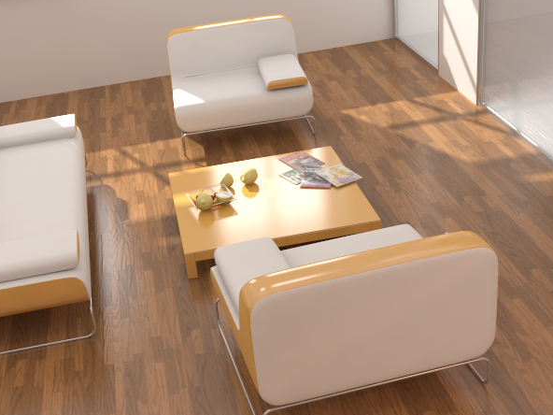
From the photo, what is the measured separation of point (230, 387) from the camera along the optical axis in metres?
3.37

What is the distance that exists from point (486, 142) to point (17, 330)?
3.06 metres

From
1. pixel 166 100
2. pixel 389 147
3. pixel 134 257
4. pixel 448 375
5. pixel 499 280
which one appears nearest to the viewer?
pixel 448 375

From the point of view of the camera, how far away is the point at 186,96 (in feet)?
18.2

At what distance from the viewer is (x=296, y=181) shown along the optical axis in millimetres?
4677

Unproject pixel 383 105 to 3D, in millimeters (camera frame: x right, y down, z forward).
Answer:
(756, -727, 6022)

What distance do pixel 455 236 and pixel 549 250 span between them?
1.31 metres

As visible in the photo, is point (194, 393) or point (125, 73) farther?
point (125, 73)

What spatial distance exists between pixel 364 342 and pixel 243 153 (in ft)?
8.89

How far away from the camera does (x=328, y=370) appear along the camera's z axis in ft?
9.77

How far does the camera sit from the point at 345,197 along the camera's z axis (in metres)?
4.46

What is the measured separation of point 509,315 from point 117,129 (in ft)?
11.3

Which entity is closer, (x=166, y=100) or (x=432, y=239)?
(x=432, y=239)

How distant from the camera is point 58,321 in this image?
391cm

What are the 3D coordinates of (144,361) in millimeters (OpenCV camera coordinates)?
(-578, 673, 3576)

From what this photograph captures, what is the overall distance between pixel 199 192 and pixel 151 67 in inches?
111

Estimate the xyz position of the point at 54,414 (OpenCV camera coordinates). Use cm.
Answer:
(-91, 85, 330)

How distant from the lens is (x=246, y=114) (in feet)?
17.9

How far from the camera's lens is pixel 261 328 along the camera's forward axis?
9.25ft

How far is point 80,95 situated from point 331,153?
2831 mm

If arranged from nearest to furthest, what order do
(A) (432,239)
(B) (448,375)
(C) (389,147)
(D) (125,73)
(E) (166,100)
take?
(A) (432,239), (B) (448,375), (C) (389,147), (E) (166,100), (D) (125,73)

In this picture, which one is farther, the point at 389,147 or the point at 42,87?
the point at 42,87

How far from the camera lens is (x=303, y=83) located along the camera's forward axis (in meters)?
5.46
